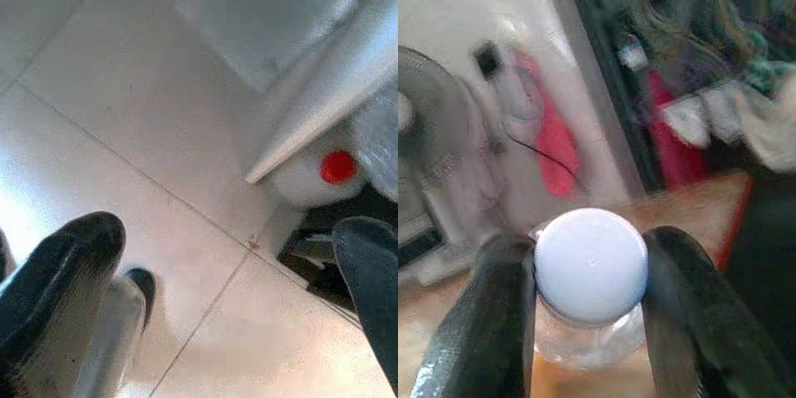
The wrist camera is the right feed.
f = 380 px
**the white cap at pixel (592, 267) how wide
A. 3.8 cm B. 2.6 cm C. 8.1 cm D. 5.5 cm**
B.

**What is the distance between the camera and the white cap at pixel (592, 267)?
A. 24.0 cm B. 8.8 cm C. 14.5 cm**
B.

